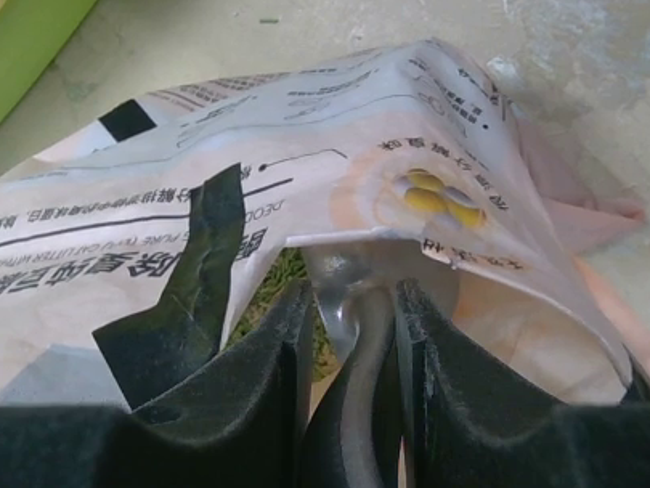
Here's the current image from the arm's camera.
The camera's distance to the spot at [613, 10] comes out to 269 millimetres.
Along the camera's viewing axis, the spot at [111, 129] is 247 millimetres out.
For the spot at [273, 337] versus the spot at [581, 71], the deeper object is the spot at [581, 71].
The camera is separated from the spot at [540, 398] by 79 millimetres.
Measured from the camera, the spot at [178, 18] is 362 millimetres away.
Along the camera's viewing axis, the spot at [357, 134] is 163 millimetres out.
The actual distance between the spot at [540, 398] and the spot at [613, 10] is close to 248 millimetres.
